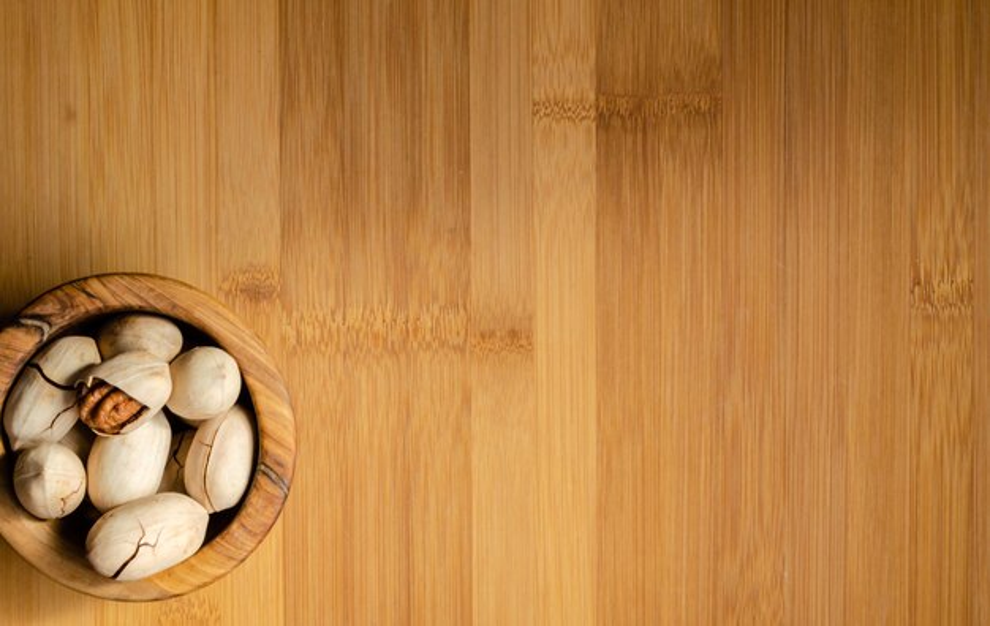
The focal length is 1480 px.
required jaw opening for the brown pecan nut @ (124, 392) (mm): 21
the pecan @ (108, 408) depth estimate (mm): 426
the pecan @ (108, 408) width (real) (mm): 18
depth reading for the brown pecan nut @ (124, 392) (mm): 427
